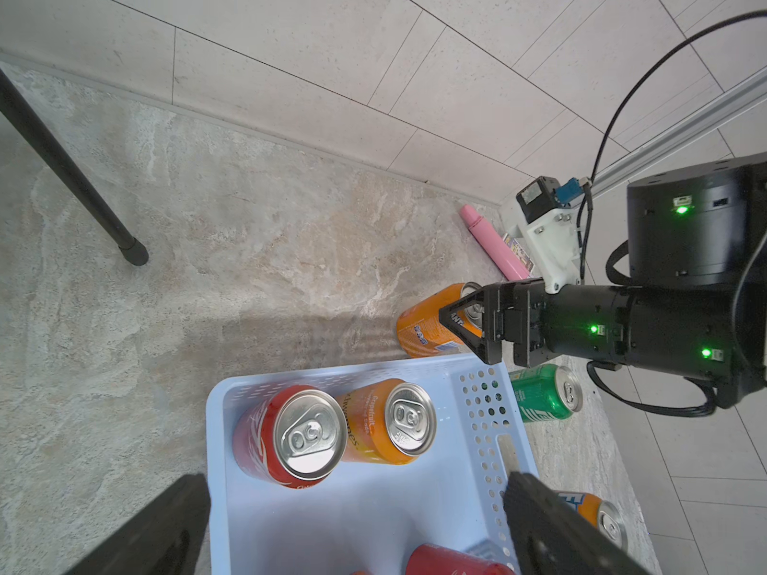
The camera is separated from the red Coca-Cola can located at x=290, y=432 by 20.6 cm.
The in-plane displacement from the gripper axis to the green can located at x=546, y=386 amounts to 22.3 cm right and 16.8 cm down.
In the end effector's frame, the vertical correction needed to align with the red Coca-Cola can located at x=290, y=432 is 7.5 cm down.
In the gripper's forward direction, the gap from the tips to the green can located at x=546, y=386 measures 23.4 cm.
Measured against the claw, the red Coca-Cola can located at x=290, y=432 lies left.
